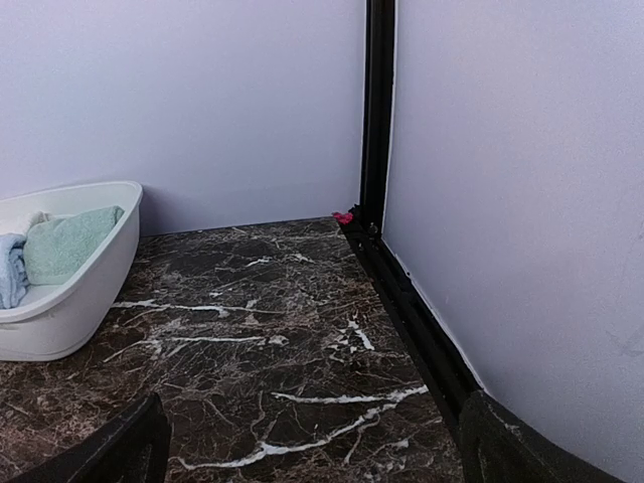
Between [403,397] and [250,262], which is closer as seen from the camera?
[403,397]

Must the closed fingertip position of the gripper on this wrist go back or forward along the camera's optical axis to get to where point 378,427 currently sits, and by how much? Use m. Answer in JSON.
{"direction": "forward", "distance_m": 0.119}

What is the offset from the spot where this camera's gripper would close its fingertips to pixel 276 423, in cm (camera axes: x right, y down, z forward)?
(-2.6, 7.4, 12.4)

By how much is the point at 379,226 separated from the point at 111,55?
1.508 feet

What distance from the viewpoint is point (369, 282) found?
357 millimetres

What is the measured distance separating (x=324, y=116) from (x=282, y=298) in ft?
0.858

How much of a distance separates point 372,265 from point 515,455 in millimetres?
353

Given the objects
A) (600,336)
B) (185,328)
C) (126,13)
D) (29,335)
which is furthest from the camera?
(126,13)

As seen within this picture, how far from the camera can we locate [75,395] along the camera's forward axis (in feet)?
0.718

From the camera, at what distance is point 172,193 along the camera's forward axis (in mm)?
460

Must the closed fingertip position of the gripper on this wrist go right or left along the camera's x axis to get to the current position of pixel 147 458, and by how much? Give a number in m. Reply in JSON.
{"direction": "left", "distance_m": 0.049}

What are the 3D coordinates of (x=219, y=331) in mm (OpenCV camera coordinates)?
(-83, 80, 296)

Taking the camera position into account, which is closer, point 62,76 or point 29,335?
point 29,335

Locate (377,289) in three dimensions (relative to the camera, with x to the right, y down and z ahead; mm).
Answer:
(71, 51, 368)

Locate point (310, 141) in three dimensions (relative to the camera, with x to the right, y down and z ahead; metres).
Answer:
(-0.003, -0.141, 0.468)

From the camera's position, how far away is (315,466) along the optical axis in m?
0.188

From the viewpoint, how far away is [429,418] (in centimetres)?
21.5

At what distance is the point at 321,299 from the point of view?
13.14 inches

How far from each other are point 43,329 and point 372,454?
0.264 metres

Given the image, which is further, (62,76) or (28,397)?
(62,76)

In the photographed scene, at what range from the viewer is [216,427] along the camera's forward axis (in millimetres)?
212

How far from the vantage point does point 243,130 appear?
44.1cm

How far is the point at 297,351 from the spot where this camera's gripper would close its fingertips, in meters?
0.187

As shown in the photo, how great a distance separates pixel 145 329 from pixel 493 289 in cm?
32.2

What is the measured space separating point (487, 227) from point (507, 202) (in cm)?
3.6

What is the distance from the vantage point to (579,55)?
15.0 centimetres

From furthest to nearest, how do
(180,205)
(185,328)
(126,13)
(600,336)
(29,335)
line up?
(180,205), (126,13), (185,328), (29,335), (600,336)
